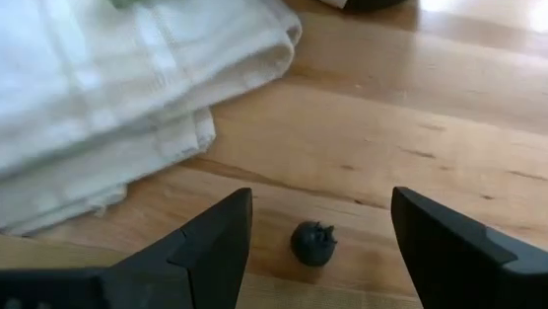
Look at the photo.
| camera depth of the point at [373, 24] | 6.1 in |
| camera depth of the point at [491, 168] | 5.0 in |
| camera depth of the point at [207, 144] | 5.0 in |
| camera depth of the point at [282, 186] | 4.9 in |
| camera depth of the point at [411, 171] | 5.0 in |
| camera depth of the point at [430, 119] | 5.3 in |
